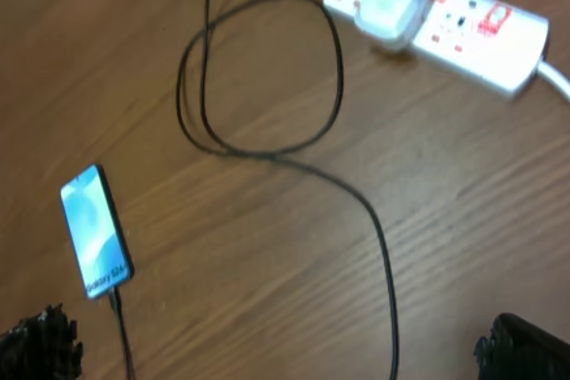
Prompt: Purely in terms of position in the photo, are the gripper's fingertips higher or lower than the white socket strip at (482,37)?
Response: lower

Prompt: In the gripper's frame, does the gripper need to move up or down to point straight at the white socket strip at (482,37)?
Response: up

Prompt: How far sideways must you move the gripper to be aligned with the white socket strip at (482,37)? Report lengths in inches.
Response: 6.4 in right

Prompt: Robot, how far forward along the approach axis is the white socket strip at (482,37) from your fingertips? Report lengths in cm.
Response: approximately 29.9 cm

